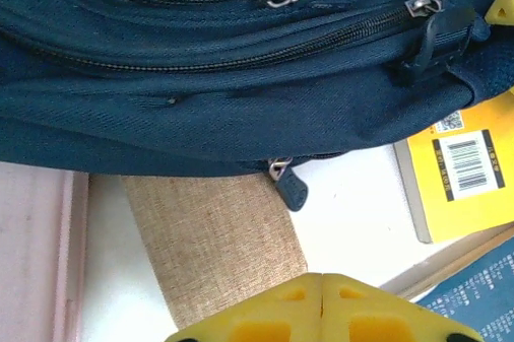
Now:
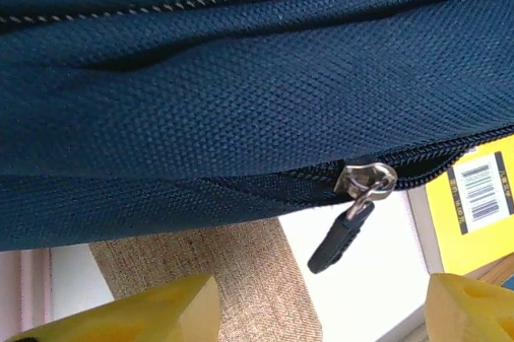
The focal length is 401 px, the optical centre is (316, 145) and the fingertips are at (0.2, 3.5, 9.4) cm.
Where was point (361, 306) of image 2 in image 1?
[350, 260]
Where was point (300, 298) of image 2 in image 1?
[285, 230]
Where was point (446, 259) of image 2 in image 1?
[431, 222]
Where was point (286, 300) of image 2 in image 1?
[273, 229]
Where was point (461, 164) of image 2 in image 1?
[447, 137]
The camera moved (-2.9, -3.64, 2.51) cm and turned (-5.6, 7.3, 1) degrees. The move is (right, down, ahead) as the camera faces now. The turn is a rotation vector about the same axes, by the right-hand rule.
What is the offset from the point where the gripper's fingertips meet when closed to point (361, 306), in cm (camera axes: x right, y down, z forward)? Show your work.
Match in image 1: (350, 260)
Lens distortion: small
With the camera's turn undone = (350, 260) rotated by (5.6, -7.3, -1) degrees = (300, 218)
Disparity in y = 218 − 306 = -88 px
Pixels from centre = 218 − 145 = 73 px
Depth = (focal length × move down − pixels from centre × move ahead) / disparity = (401 × (-3.64) − 73 × 2.51) / (-88) = (-1459.64 − 183.23) / (-88) = -1642.87 / (-88) = 18.7 cm
Right of the camera = (x − centre x) × depth / focal length = (361 − 316) × 18.7 / 401 = 2.1 cm
Down from the camera = (y − centre y) × depth / focal length = (306 − 145) × 18.7 / 401 = 7.5 cm
From the fingertips = (right, down, depth) − fingertips = (2.1, 7.5, 18.7) − (0.2, 3.5, 9.4) = (1.9, 4.0, 9.3) cm
Would the fingertips close on that exact spot? no
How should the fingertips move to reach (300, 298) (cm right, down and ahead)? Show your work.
Match in image 1: (285, 230)
Lens distortion: small
With the camera's turn undone = (285, 230) rotated by (5.6, -7.3, -1) degrees = (235, 192)
Disparity in y = 192 − 298 = -106 px
Pixels from centre = 192 − 145 = 47 px
Depth = (focal length × move down − pixels from centre × move ahead) / disparity = (401 × (-3.64) − 47 × 2.51) / (-106) = (-1459.64 − 117.97) / (-106) = -1577.61 / (-106) = 14.9 cm
Right of the camera = (x − centre x) × depth / focal length = (300 − 316) × 14.9 / 401 = -0.6 cm
Down from the camera = (y − centre y) × depth / focal length = (298 − 145) × 14.9 / 401 = 5.7 cm
From the fingertips = (right, down, depth) − fingertips = (-0.6, 5.7, 14.9) − (0.2, 3.5, 9.4) = (-0.8, 2.2, 5.5) cm
Would the fingertips close on that exact spot? no
